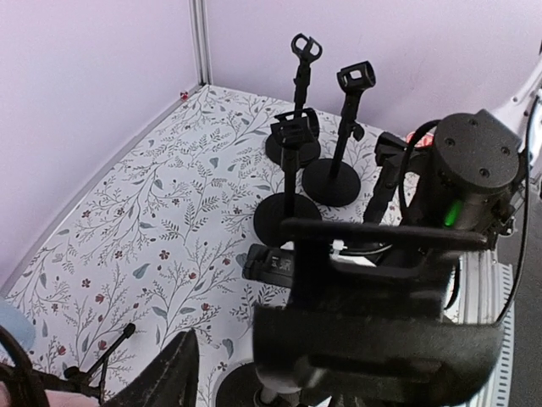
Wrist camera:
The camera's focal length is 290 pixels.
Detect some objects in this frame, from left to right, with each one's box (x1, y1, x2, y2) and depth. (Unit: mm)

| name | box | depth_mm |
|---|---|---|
| black tripod | [253, 109, 321, 247] | 311 |
| black tripod | [265, 33, 323, 168] | 570 |
| black tripod | [302, 61, 375, 207] | 518 |

